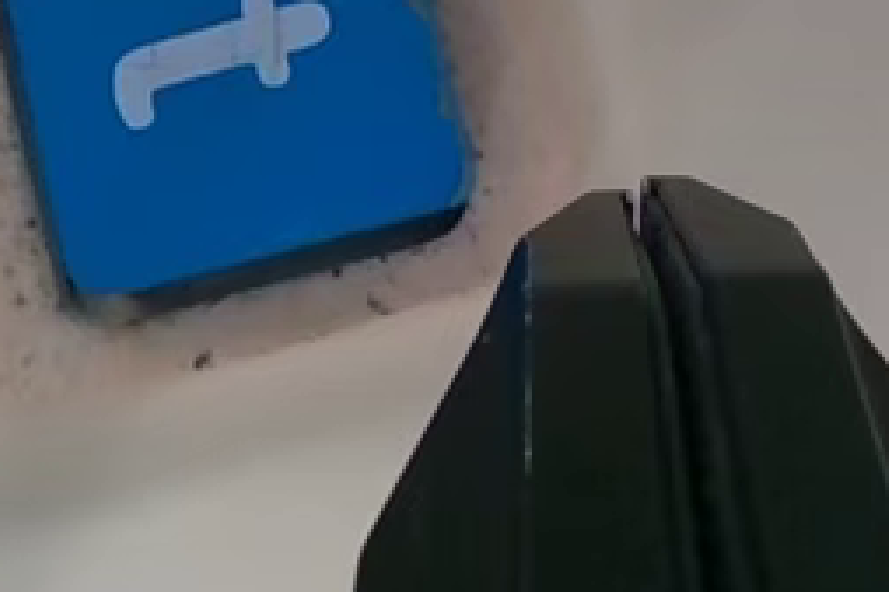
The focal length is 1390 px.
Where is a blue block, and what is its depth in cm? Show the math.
Location: (222, 29)
Edges: (26, 117), (429, 13)
Span in pixels = sqrt((429 - 26)^2 + (117 - 13)^2) = 416 px
True span: about 3.2 cm
Distance = focal length * true span / span in pixels = 1390 * 3.2 / 416 = 10.7 cm
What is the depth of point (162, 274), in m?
0.104
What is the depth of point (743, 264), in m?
0.079
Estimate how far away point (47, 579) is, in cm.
11.7
